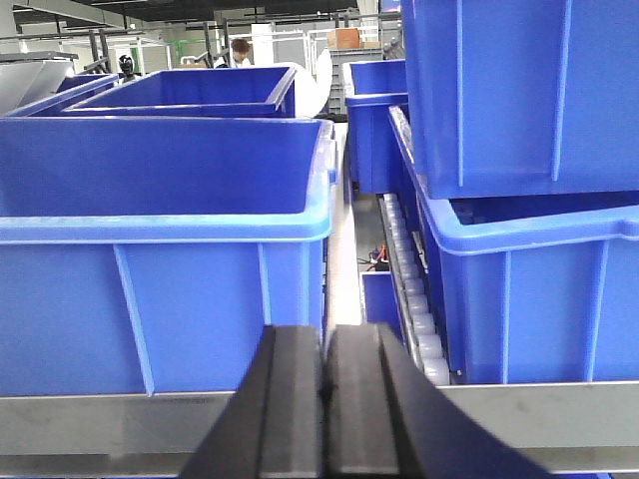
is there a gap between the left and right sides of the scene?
yes, there's a gap running down the middle.
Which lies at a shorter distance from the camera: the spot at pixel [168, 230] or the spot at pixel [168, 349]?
spot at pixel [168, 230]
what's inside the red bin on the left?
the bin on the left is blue, not red, and it looks empty.
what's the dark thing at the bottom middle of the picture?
it looks like the dark fingers of the gripper.
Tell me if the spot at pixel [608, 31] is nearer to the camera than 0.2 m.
No
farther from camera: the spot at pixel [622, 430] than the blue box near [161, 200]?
No
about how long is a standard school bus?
around 11 to 12 meters
